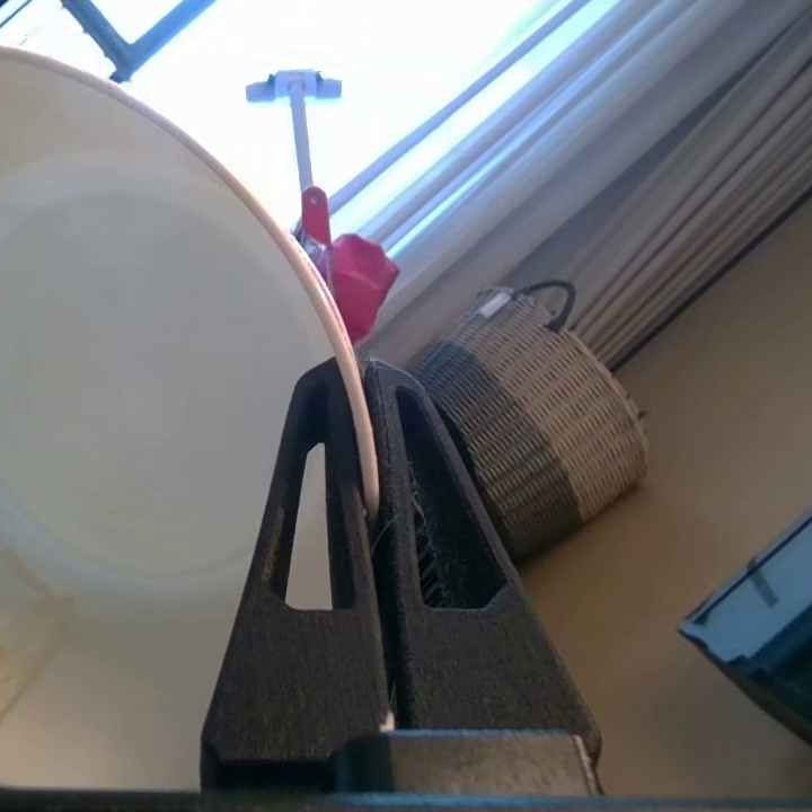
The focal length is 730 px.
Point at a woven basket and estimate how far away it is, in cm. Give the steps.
Pixel: (540, 413)
Opposite edges: (477, 300), (591, 516)
Apparent span = sqrt((591 - 477)^2 + (516 - 300)^2) = 244 px
Actual span: about 43.8 cm
Depth = focal length * actual span / apparent span = 730 * 43.8 / 244 = 131.0 cm
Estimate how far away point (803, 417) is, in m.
1.199
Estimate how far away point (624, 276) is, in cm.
156.7
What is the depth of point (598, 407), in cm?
121.9
